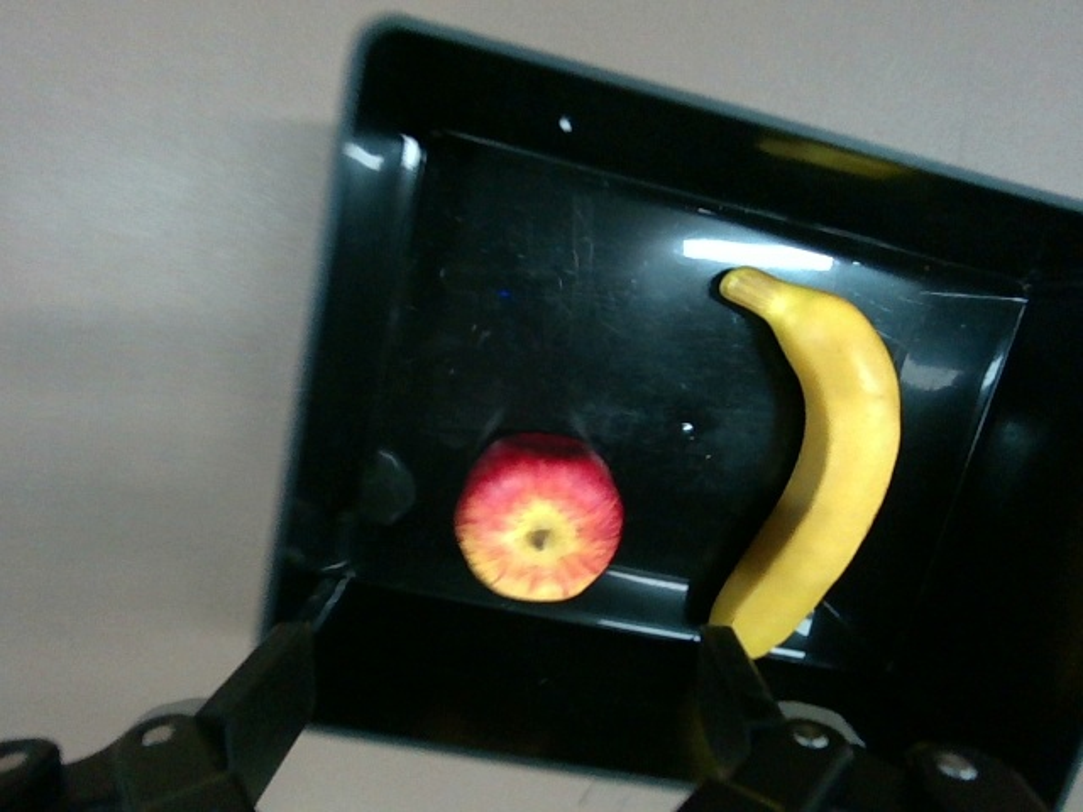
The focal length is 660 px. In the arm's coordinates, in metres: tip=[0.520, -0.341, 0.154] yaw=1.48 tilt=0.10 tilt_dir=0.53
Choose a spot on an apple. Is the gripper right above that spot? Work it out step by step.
Apple: pixel (538, 511)
Spot straight below the gripper: (506, 526)
Gap right in the image ≈ 0.012 m
Gap up in the image ≈ 0.006 m
Image right, in the arm's axes = (cos(yaw), sin(yaw)) = (cos(1.48), sin(1.48)) = (0.091, 0.996)
Image up, in the arm's axes = (-sin(yaw), cos(yaw)) = (-0.996, 0.091)
Move = gap right * image right + gap up * image up = 0.012 * (0.091, 0.996) + 0.006 * (-0.996, 0.091) = (-0.005, 0.012) m
Goal = tip + move = (0.520, -0.341) + (-0.005, 0.012) = (0.515, -0.329) m
Distance to move = sqrt((-0.005)^2 + 0.012^2) = 0.013 m
Lined up (within 0.02 m)? 0.013 < 0.02, so yes
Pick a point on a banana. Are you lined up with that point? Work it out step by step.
Banana: pixel (814, 532)
Spot straight below the gripper: (506, 526)
Gap right in the image ≈ 0.138 m
Gap up in the image ≈ -0.016 m
Image right, in the arm's axes = (cos(yaw), sin(yaw)) = (cos(1.48), sin(1.48)) = (0.091, 0.996)
Image up, in the arm's axes = (-sin(yaw), cos(yaw)) = (-0.996, 0.091)
Move = gap right * image right + gap up * image up = 0.138 * (0.091, 0.996) + (-0.016) * (-0.996, 0.091) = (0.028, 0.136) m
Goal = tip + move = (0.520, -0.341) + (0.028, 0.136) = (0.548, -0.205) m
Distance to move = sqrt(0.028^2 + 0.136^2) = 0.139 m
Lined up (within 0.02 m)? 0.139 >= 0.02, so no
